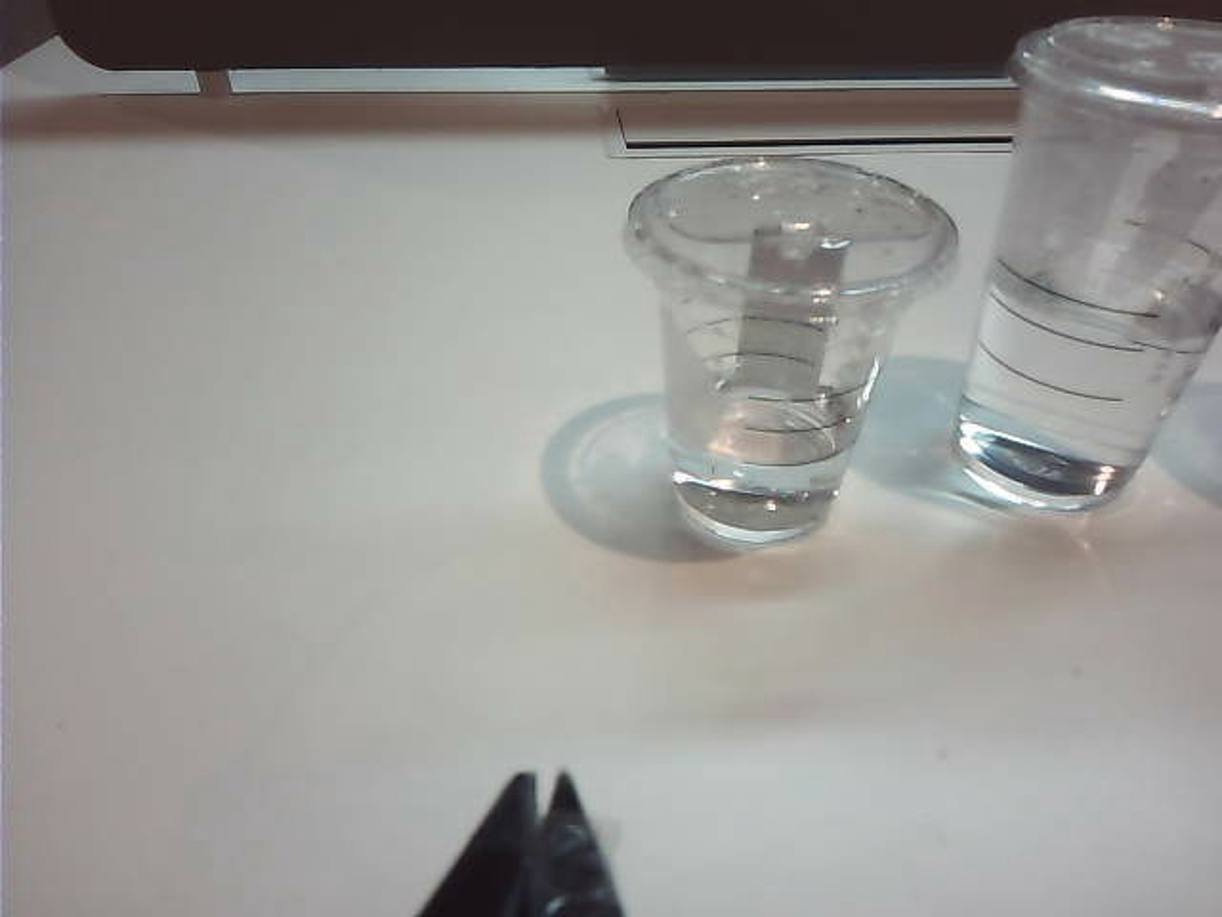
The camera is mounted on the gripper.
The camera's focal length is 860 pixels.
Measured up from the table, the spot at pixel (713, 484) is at 2.4 centimeters.
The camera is 21.0 centimeters above the table.
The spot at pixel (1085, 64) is 14.6 centimeters above the table.
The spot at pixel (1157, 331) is 7.7 centimeters above the table.
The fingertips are 12.1 centimeters off the table.
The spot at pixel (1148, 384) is 5.7 centimeters above the table.
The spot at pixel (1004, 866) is 0.0 centimeters above the table.
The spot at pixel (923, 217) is 10.7 centimeters above the table.
